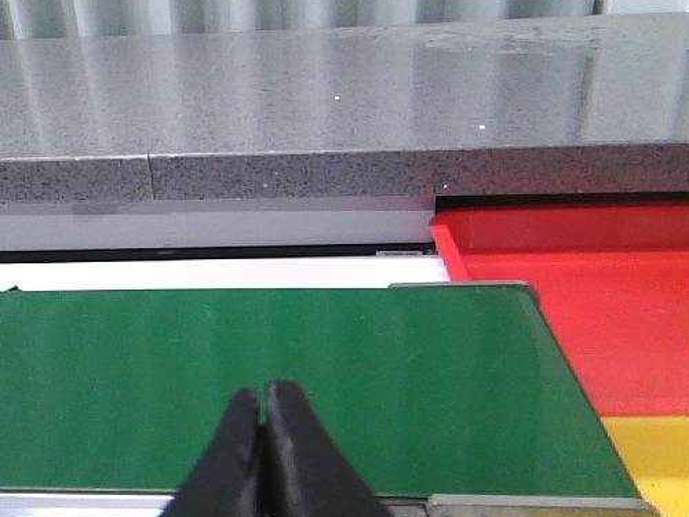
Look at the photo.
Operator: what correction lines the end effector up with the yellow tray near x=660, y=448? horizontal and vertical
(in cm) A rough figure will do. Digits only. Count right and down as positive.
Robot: (19, 13)
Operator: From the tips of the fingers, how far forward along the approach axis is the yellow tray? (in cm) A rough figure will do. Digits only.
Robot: 17
